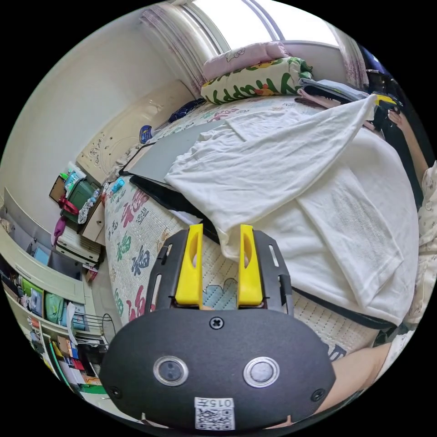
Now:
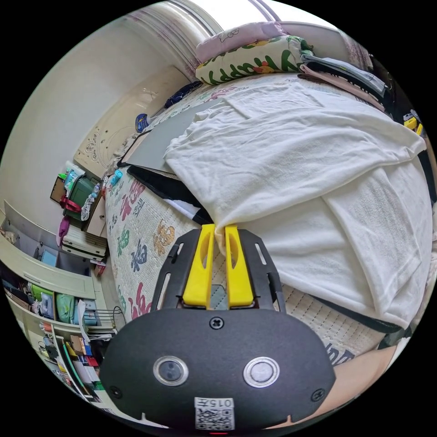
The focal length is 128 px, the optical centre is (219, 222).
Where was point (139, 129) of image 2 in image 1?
[142, 141]
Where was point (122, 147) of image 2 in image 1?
[125, 156]
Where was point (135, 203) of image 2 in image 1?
[138, 211]
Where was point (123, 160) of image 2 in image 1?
[125, 169]
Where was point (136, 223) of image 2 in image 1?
[139, 230]
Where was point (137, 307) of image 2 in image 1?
[136, 309]
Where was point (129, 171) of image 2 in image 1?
[132, 180]
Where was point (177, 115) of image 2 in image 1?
[181, 132]
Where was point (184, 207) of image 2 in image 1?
[188, 218]
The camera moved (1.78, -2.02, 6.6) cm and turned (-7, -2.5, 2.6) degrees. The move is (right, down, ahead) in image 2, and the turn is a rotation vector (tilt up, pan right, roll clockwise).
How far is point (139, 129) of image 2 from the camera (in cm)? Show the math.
Match in image 1: (142, 141)
Lens distortion: too large to triangulate
Depth by eye ~ 222.6 cm
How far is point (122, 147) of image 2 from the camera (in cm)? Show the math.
Match in image 1: (125, 156)
Lens distortion: too large to triangulate
Depth by eye ~ 203.2 cm
